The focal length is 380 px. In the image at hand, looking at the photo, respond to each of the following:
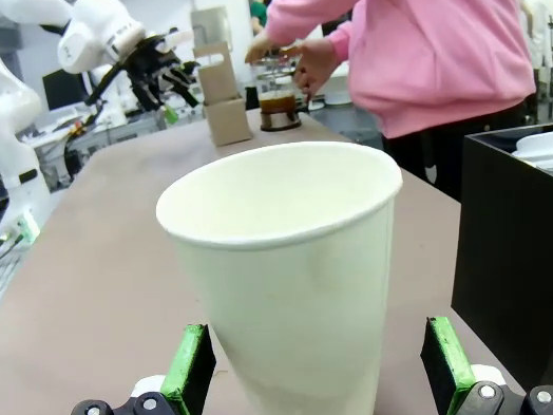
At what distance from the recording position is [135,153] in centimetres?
93.9

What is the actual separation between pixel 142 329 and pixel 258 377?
0.225 m

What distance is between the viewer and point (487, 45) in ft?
1.600

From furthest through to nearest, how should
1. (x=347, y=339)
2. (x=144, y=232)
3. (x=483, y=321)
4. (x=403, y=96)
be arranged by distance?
(x=403, y=96) → (x=144, y=232) → (x=483, y=321) → (x=347, y=339)

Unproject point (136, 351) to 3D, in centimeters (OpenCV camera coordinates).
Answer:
(-12.1, 12.1, 30.0)

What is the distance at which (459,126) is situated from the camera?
56.5 cm

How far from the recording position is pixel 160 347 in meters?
0.300

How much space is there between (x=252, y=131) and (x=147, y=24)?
19.813 ft

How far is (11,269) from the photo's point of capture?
80.0cm

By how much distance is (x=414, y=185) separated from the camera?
504mm

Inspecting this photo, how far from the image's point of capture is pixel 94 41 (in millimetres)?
663

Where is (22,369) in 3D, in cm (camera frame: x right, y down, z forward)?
(-24.7, 15.0, 29.0)

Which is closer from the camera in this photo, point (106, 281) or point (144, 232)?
point (106, 281)

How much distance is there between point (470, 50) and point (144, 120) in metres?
2.122

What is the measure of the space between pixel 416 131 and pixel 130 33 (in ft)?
1.806

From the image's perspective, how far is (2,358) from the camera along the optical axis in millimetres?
305

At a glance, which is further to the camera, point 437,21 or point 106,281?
point 437,21

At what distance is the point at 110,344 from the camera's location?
0.311 metres

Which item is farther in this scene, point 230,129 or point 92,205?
point 230,129

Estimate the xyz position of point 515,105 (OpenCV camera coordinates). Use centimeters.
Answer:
(38.4, -17.3, 52.6)

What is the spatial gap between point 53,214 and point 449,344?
0.729 m

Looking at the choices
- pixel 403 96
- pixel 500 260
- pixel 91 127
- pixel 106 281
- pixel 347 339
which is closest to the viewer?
pixel 347 339

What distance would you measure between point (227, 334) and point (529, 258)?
0.554 ft
